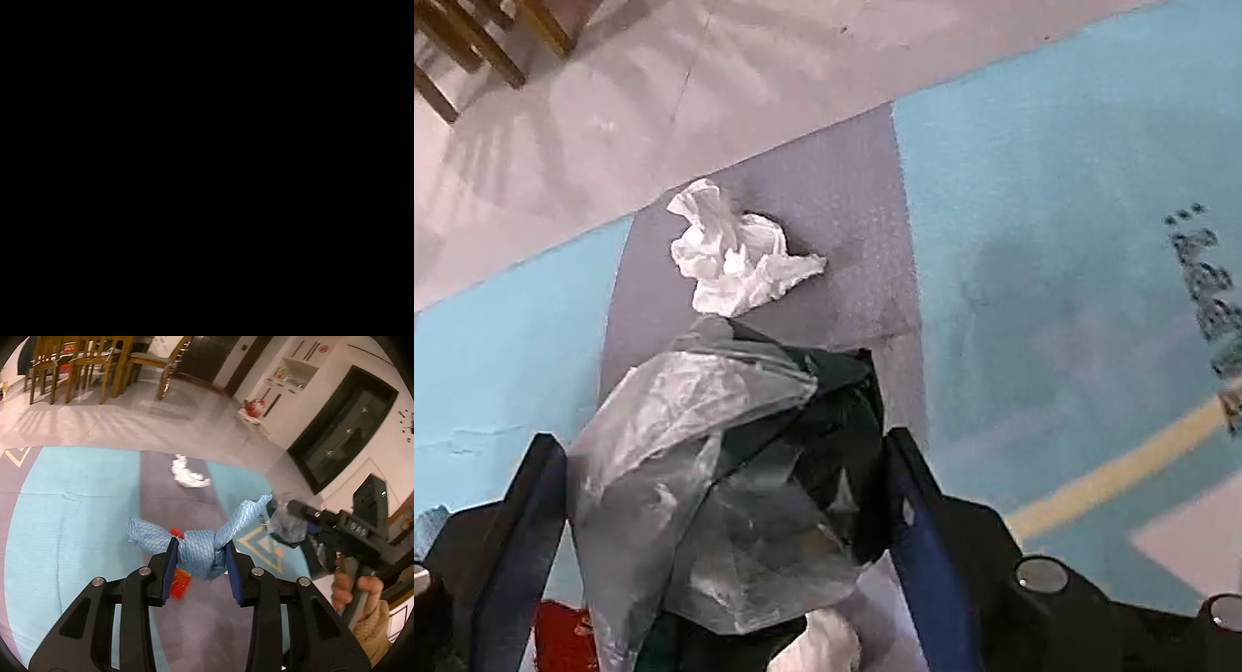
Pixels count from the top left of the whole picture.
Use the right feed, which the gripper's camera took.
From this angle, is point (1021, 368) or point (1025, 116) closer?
point (1021, 368)

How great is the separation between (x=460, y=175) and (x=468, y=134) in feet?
0.571

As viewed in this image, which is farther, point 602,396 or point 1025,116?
point 602,396

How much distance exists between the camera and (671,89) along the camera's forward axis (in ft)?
3.621

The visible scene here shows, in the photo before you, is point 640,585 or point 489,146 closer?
point 640,585

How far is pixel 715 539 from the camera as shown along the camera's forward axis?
0.356 feet

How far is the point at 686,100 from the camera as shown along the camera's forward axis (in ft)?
3.489

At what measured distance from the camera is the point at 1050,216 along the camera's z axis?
0.270 meters

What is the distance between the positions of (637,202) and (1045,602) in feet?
3.242

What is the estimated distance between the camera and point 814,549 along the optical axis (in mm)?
113

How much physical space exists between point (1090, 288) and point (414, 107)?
243.2 centimetres

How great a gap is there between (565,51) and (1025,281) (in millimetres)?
1493

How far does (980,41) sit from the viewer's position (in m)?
0.799

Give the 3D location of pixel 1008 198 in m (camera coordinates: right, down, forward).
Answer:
(0.079, -0.058, 0.284)

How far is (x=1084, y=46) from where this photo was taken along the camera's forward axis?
11.76 inches

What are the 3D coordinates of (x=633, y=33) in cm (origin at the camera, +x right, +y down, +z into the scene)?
(-40.0, -64.0, 130.3)

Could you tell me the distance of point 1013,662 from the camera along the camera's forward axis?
7.5 centimetres
